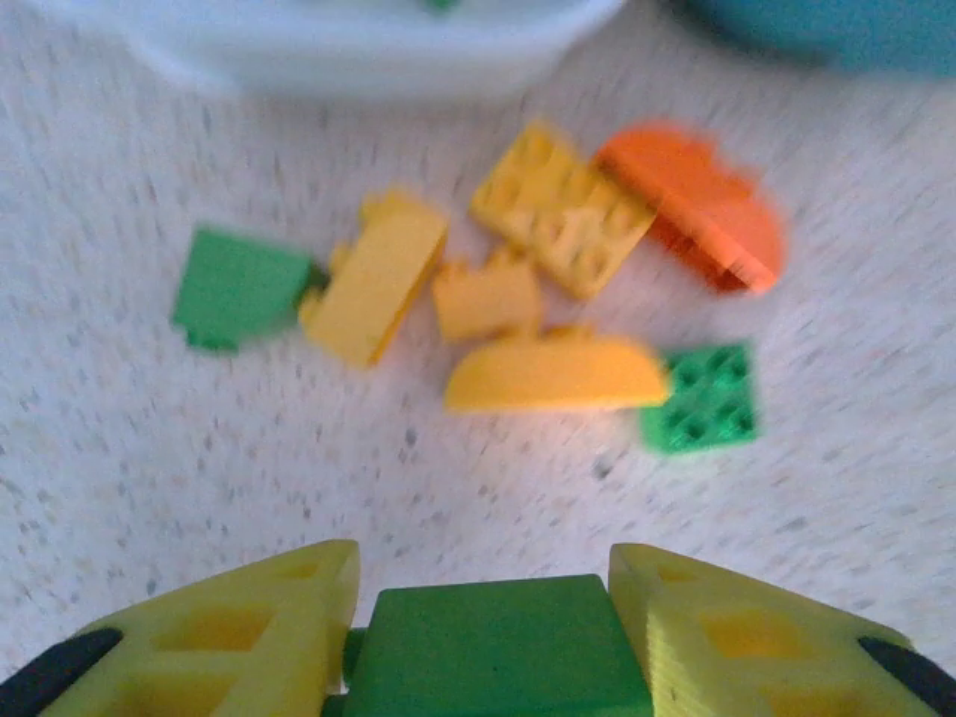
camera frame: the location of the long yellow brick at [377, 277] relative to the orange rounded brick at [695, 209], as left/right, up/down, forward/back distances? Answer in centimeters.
left by 8.8 centimeters / down by 2.0 centimeters / back by 0.6 centimeters
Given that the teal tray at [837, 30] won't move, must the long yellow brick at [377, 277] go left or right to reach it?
right
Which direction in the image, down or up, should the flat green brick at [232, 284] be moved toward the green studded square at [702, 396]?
down
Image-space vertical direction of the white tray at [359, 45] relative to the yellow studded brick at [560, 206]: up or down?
up
